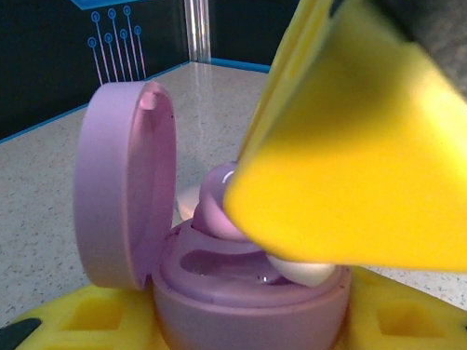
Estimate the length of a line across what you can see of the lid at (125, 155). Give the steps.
True span ≈ 3.4 cm
Edges: (121, 287), (128, 82)
Span in the image = √((128 − 121)² + (287 − 82)²) = 205 px
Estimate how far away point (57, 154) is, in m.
0.457
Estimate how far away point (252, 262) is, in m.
0.064
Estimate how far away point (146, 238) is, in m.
0.069
